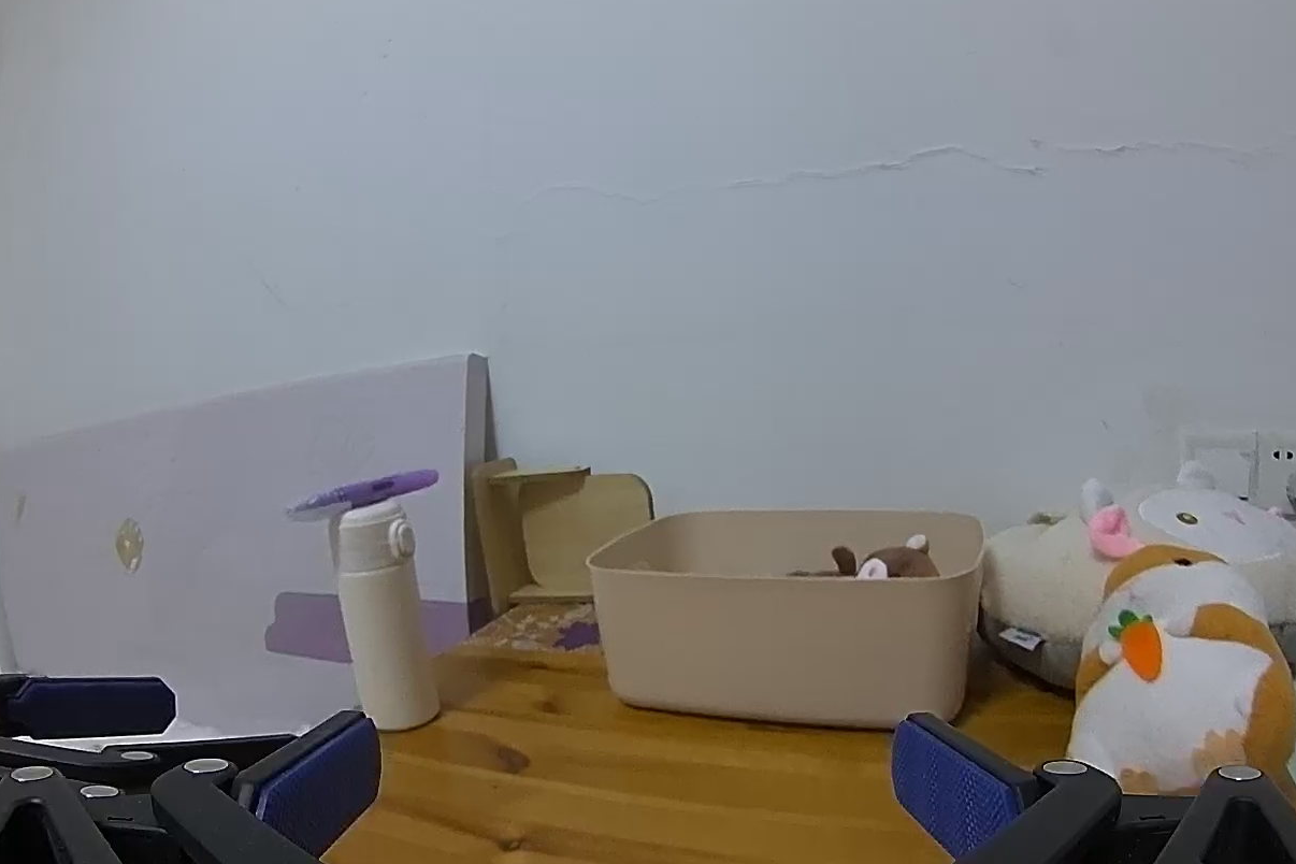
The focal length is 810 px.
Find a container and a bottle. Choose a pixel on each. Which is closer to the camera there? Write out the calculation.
Container: at (789, 631), depth: about 54.0 cm
Bottle: at (388, 618), depth: about 60.1 cm
Compare the depths: 54.0 < 60.1
Closer: container
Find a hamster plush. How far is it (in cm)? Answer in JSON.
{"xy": [1190, 682], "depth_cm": 34.3}
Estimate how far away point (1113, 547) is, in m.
0.49
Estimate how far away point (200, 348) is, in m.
1.18
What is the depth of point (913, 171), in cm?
73.0
